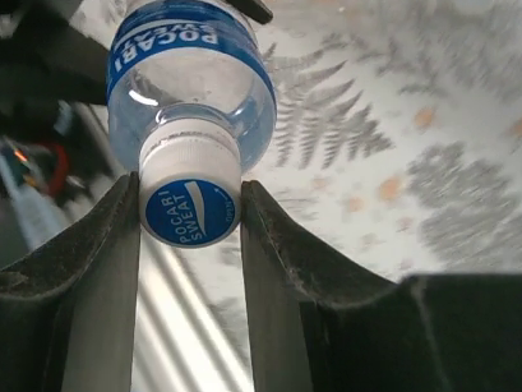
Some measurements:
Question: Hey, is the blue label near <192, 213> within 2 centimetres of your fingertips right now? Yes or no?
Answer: no

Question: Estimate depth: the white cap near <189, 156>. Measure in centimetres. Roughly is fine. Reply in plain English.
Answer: Depth: 14 centimetres.

